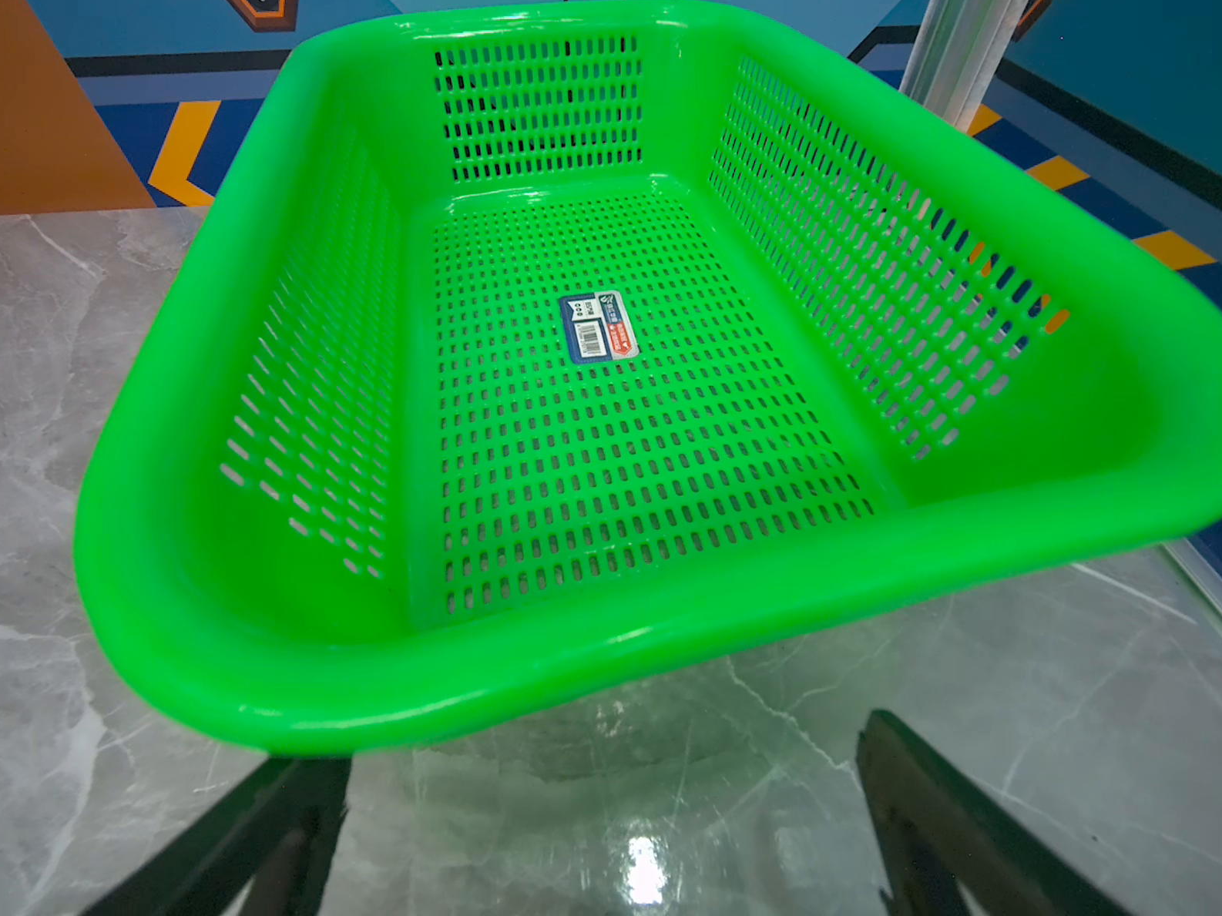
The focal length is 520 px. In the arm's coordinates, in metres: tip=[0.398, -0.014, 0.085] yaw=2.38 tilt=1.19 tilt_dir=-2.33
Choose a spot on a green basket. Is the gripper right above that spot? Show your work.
Green basket: at (412, 528)
Spot straight below the gripper: (607, 738)
Gap right in the picture ≈ -0.076 m
Gap up in the picture ≈ 0.085 m
Picture right, in the arm's axes = (cos(yaw), sin(yaw)) = (cos(2.38), sin(2.38)) = (-0.724, 0.690)
Picture up, in the arm's axes = (-sin(yaw), cos(yaw)) = (-0.690, -0.724)
Move = gap right × picture right + gap up × picture up = -0.076 × (-0.724, 0.690) + 0.085 × (-0.690, -0.724) = (-0.004, -0.114) m
New position = tip + move = (0.398, -0.014) + (-0.004, -0.114) = (0.394, -0.128) m
Length of the move = √((-0.004)² + (-0.114)²) = 0.114 m
Lined up (within 0.02 m)? 0.114 ≥ 0.02, so no
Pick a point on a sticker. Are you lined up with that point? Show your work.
Sticker: at (592, 313)
Spot straight below the gripper: (607, 738)
Gap right in the picture ≈ -0.011 m
Gap up in the picture ≈ 0.212 m
Picture right, in the arm's axes = (cos(yaw), sin(yaw)) = (cos(2.38), sin(2.38)) = (-0.724, 0.690)
Picture up, in the arm's axes = (-sin(yaw), cos(yaw)) = (-0.690, -0.724)
Move = gap right × picture right + gap up × picture up = -0.011 × (-0.724, 0.690) + 0.212 × (-0.690, -0.724) = (-0.138, -0.161) m
New position = tip + move = (0.398, -0.014) + (-0.138, -0.161) = (0.260, -0.175) m
Length of the move = √((-0.138)² + (-0.161)²) = 0.212 m
Lined up (within 0.02 m)? 0.212 ≥ 0.02, so no
